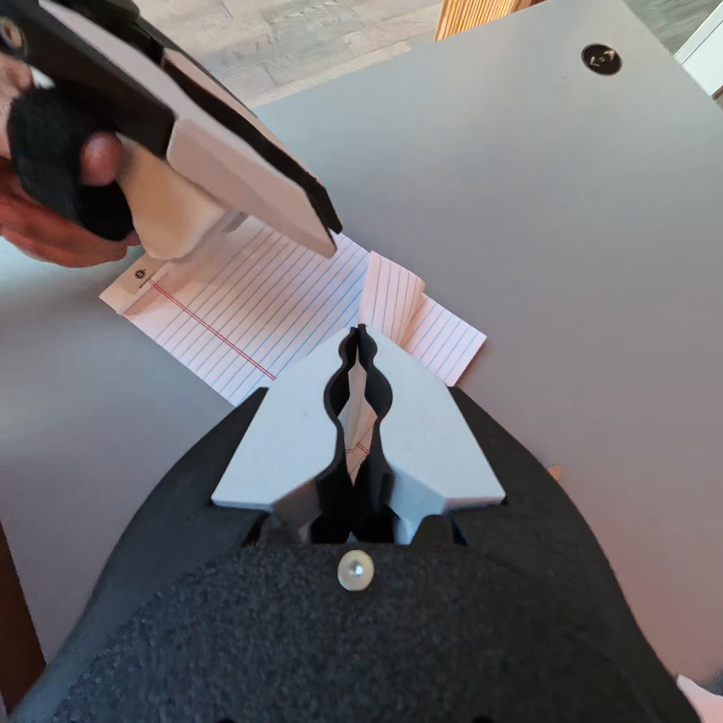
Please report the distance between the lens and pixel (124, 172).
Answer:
110mm
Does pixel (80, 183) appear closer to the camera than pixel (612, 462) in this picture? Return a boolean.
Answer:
True
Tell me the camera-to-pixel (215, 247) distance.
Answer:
198mm
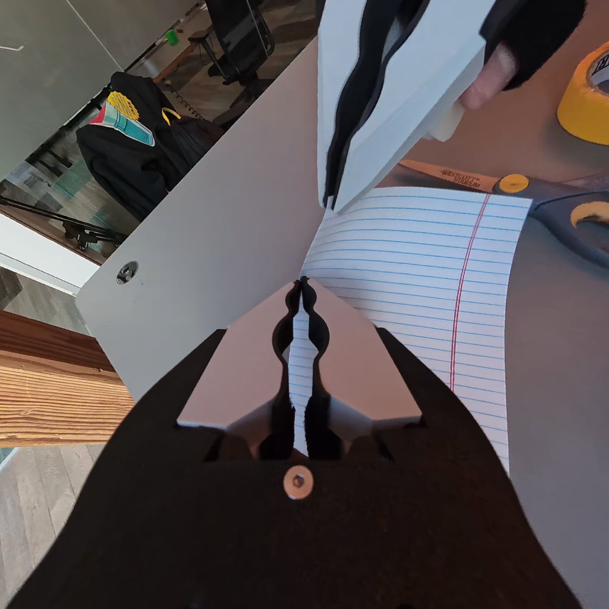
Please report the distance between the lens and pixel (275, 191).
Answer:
294mm
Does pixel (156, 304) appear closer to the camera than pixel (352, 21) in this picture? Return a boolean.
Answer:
False
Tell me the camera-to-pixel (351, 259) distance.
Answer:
207mm
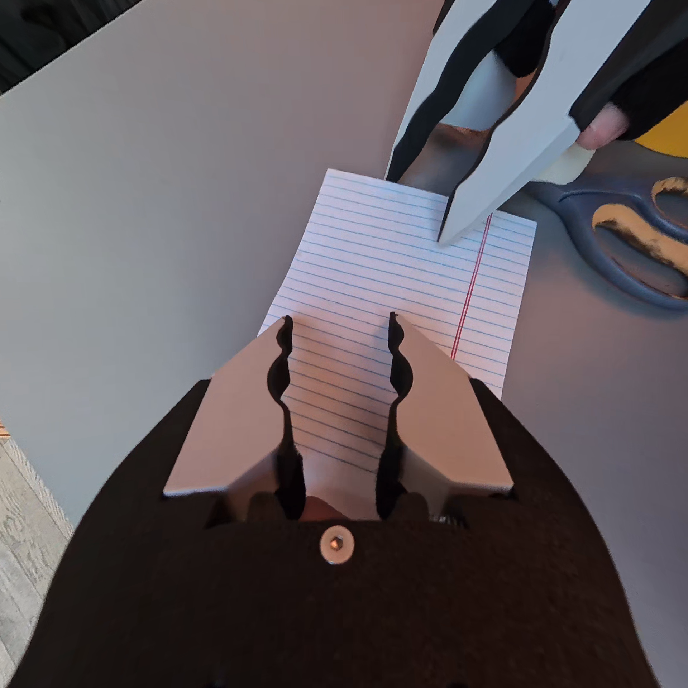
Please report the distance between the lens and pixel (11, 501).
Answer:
1138mm
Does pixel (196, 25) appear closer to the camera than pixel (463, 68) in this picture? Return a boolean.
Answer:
False
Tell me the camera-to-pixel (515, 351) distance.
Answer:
149mm
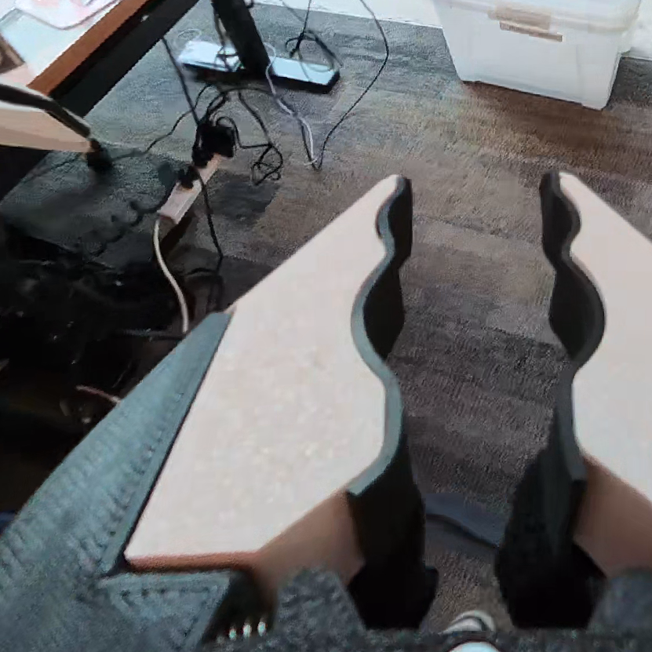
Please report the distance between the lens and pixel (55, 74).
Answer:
1096mm
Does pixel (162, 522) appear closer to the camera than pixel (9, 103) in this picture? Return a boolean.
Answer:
True
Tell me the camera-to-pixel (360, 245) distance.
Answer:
110mm
